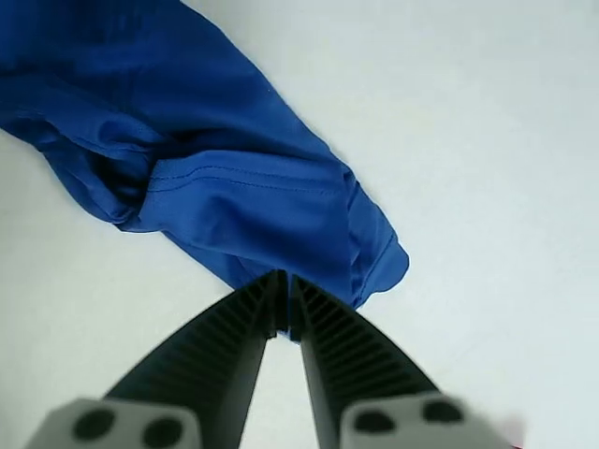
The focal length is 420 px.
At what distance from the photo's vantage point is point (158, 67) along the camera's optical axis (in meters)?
0.23

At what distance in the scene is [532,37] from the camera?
0.30 meters

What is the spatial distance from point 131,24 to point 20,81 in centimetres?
6.4

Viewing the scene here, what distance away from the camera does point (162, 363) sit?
3.59 inches

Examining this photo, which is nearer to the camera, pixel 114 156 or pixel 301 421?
pixel 114 156

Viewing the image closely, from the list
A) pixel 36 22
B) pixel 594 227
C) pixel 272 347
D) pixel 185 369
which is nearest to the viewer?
pixel 185 369

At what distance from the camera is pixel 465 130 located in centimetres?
29.4

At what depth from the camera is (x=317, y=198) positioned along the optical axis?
0.26 meters

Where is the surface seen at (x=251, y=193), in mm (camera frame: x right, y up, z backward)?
(-25, 15, -248)

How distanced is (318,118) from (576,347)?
11.06 inches

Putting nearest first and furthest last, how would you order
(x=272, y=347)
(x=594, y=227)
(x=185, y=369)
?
(x=185, y=369) → (x=272, y=347) → (x=594, y=227)

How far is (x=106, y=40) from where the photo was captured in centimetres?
22.6

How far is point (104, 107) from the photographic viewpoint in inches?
8.90

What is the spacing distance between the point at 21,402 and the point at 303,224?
186mm

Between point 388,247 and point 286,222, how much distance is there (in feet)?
0.23

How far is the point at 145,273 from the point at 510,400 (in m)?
0.29

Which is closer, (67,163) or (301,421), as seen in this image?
(67,163)

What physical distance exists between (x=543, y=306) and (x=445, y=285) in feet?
0.30

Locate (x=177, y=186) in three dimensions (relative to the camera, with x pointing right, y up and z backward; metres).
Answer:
(-0.064, 0.018, -0.235)

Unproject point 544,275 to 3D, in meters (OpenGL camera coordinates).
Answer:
(0.191, -0.044, -0.326)

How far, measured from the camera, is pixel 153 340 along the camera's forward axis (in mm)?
250

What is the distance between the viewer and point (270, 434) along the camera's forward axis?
276 millimetres

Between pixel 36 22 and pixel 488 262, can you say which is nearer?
pixel 36 22
